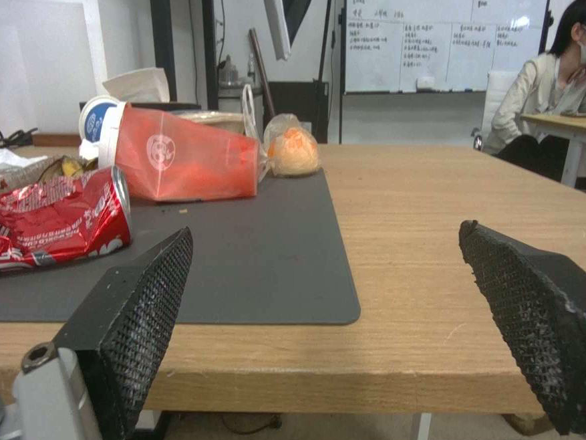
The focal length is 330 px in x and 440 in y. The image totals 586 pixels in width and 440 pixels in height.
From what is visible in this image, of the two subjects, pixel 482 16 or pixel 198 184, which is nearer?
pixel 198 184

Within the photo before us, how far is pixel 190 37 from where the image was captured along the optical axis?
1156mm

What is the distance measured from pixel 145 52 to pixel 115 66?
0.445 ft

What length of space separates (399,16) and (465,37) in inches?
20.45

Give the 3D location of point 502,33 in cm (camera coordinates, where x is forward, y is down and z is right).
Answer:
(242.2, -104.7, 156.7)

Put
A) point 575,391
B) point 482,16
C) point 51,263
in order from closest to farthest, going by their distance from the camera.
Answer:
point 575,391
point 51,263
point 482,16

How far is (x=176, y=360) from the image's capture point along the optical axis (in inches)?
6.77

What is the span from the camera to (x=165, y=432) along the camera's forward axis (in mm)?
1143

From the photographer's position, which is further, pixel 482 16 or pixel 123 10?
pixel 482 16

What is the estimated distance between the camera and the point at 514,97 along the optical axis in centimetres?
168.6

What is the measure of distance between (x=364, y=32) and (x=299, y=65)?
0.541 meters

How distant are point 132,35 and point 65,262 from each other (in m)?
0.716

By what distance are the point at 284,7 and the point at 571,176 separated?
1197 mm

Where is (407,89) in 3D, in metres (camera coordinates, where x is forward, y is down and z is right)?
(2.610, -0.783, 0.913)

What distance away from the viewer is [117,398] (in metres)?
0.074

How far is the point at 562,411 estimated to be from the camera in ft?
0.263

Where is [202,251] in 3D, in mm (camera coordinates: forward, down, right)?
(282, 20, -79)

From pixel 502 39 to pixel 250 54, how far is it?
1.921 meters

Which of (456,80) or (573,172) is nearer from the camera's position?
(573,172)

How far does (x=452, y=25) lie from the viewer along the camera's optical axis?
242.2cm

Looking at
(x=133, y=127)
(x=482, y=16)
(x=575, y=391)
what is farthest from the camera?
(x=482, y=16)

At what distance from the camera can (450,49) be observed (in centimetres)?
248.5

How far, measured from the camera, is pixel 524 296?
0.092 m
